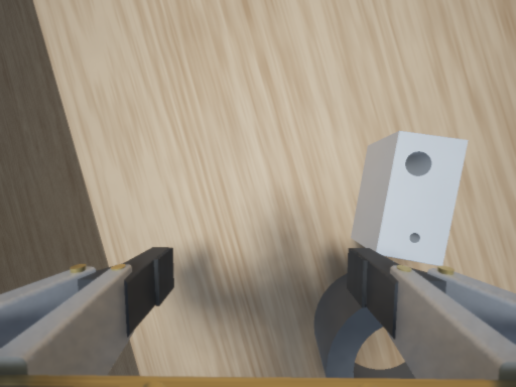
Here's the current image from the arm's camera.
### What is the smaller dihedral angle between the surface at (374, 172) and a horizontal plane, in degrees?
approximately 90 deg

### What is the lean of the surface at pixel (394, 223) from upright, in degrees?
approximately 90 deg

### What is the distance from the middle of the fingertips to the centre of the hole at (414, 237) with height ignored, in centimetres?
approximately 10cm

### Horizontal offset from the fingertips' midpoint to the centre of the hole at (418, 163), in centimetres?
approximately 12cm

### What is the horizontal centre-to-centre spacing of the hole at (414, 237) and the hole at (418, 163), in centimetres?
approximately 5cm

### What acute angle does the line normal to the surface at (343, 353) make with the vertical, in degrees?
approximately 0 deg

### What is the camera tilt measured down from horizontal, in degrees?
approximately 85 deg

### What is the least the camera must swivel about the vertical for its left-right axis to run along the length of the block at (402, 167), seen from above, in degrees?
approximately 80 deg

